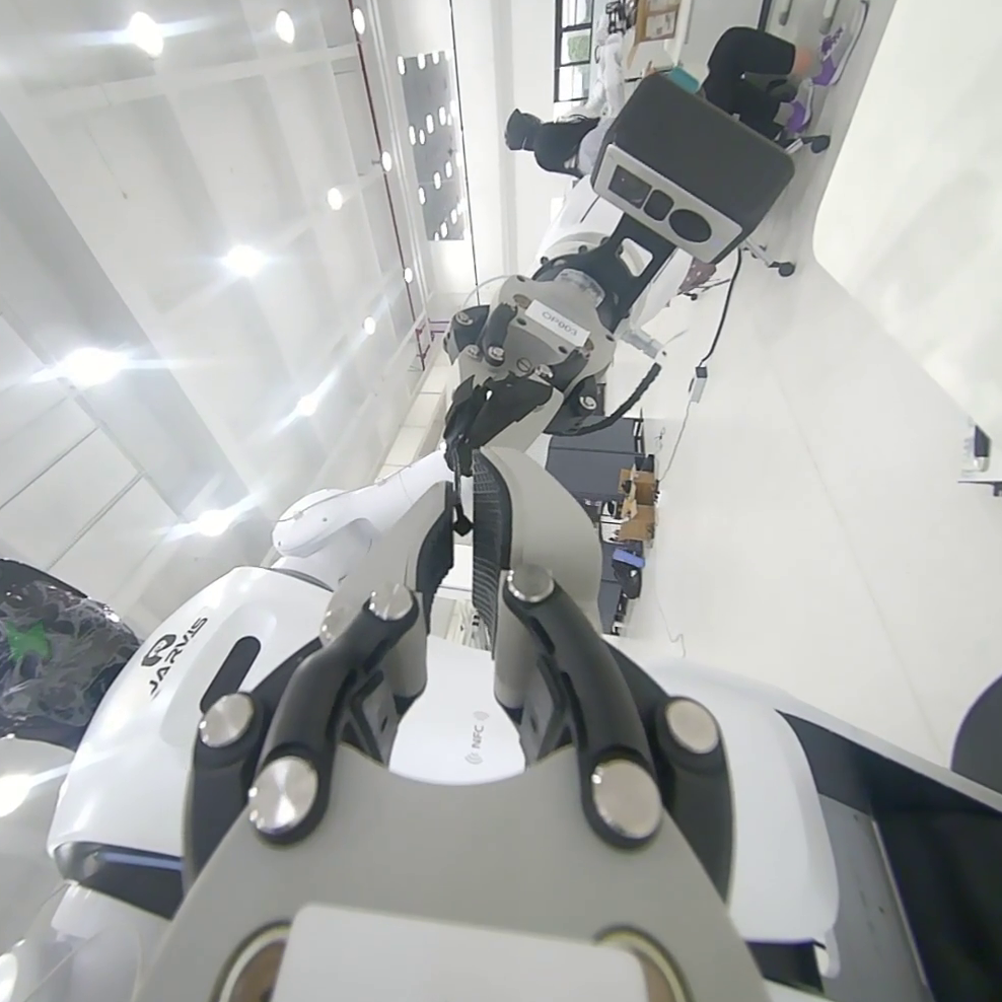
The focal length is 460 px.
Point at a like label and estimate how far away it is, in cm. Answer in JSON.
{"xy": [463, 974], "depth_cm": 5.1}
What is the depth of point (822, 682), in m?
1.558
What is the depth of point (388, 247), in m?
7.058
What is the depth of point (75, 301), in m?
3.324
